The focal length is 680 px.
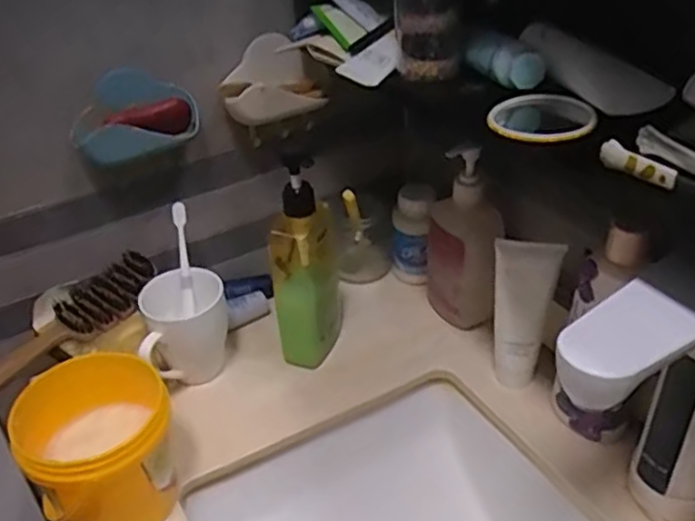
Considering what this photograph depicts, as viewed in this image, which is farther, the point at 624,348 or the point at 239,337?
the point at 239,337

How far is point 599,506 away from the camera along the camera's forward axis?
2.002ft

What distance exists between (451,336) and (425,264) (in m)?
0.113

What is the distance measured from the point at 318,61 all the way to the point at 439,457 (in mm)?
422

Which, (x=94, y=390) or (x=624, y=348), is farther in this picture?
(x=94, y=390)

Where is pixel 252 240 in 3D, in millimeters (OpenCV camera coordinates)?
(-111, -24, 792)

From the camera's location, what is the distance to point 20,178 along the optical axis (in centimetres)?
81.6

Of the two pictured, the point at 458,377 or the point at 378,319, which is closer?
the point at 458,377

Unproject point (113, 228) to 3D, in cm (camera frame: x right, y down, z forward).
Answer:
(-24.7, -3.4, 70.9)

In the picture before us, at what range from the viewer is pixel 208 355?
68.5cm

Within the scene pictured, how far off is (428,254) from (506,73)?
295 millimetres

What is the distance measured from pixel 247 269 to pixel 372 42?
0.325 meters

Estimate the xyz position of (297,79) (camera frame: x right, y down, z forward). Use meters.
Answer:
(-0.051, -0.185, 0.696)

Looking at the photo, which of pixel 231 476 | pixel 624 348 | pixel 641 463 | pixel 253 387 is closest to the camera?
pixel 624 348

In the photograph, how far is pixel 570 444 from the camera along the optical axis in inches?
25.23

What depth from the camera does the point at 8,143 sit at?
0.702 m

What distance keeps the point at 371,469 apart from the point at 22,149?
1.661 ft

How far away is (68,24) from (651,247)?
0.478m

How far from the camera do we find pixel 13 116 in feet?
2.200

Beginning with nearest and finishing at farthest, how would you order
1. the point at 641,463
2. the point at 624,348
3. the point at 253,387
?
the point at 624,348 < the point at 641,463 < the point at 253,387

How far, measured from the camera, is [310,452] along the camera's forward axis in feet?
2.217

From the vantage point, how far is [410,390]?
699 mm

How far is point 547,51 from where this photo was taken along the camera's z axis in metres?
0.525
